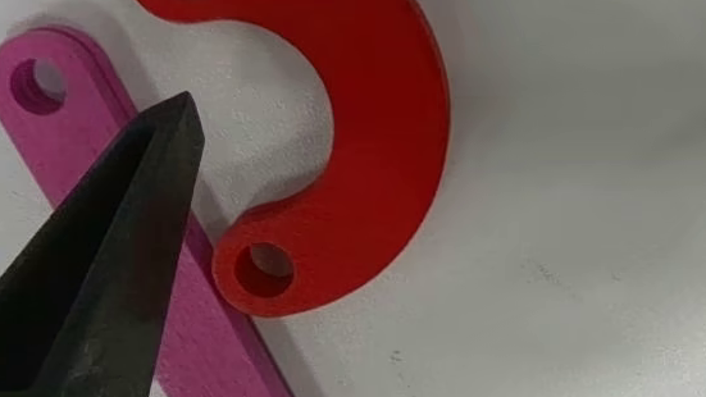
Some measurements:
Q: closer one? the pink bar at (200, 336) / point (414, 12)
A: point (414, 12)
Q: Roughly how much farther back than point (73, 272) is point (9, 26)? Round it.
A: approximately 4 cm
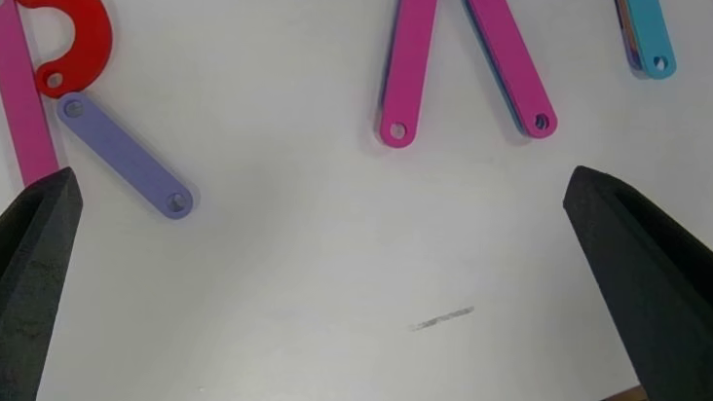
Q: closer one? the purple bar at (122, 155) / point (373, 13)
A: the purple bar at (122, 155)
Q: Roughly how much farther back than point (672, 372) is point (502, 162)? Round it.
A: approximately 28 cm
